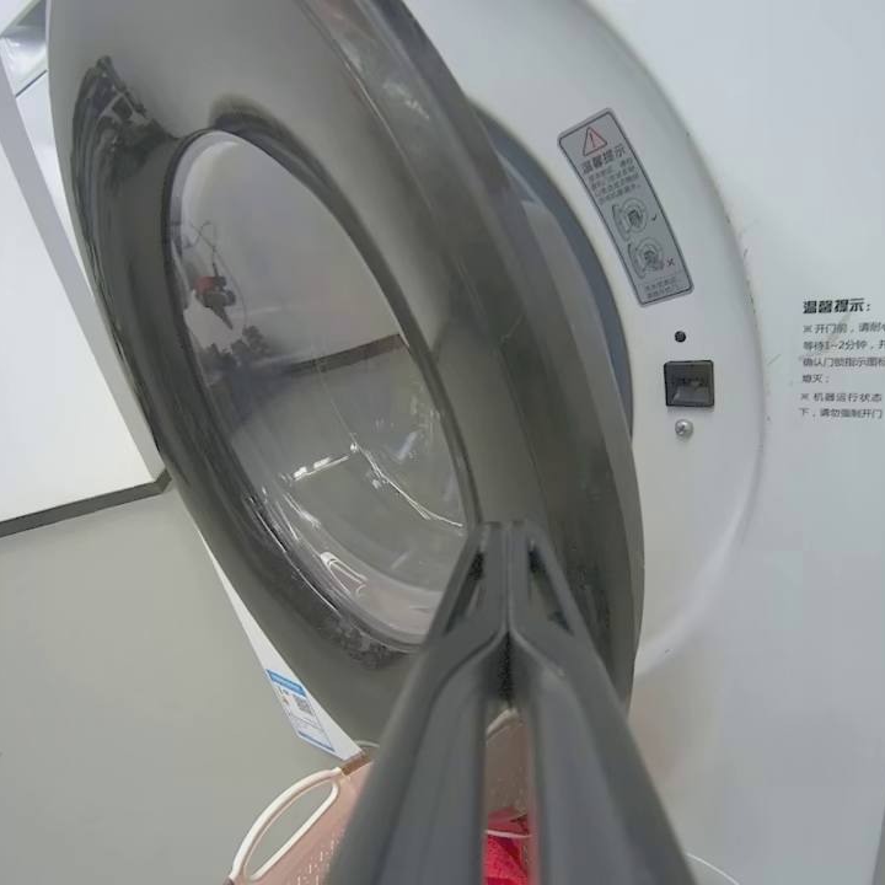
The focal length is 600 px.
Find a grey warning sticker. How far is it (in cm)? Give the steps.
Location: (600, 151)
Opposite edges: (584, 122), (673, 295)
Size in pixels = √((673 - 584)² + (295 - 122)²) = 195 px
Real size ≈ 8.2 cm
Depth = focal length · real size / size in pixels = 600 · 8.2 / 195 = 25.2 cm
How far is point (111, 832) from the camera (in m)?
0.661
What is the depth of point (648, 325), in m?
0.276
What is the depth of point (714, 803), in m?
0.364
